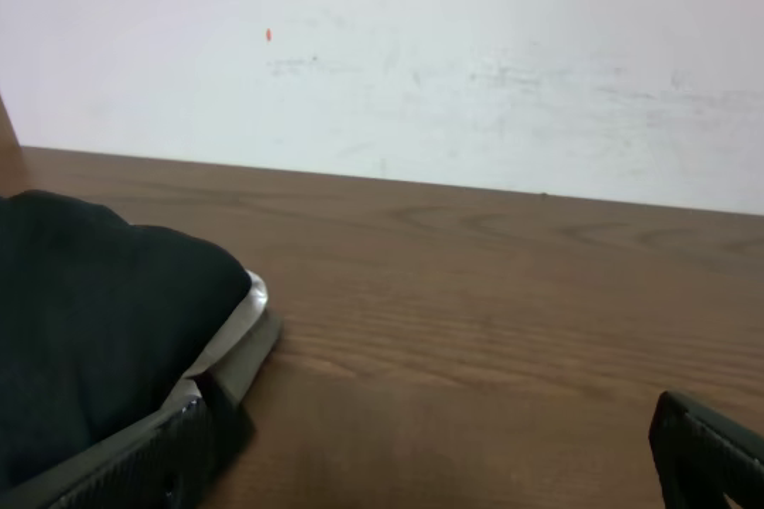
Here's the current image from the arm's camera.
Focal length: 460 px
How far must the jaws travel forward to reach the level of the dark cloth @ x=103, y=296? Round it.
3in in the pointing direction.

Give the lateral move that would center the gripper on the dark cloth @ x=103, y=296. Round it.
It comes to 5in left.

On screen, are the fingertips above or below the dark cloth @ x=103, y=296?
The fingertips appear below the dark cloth @ x=103, y=296 in the picture.

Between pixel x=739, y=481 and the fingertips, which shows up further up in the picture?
In the picture, the fingertips appear further up.

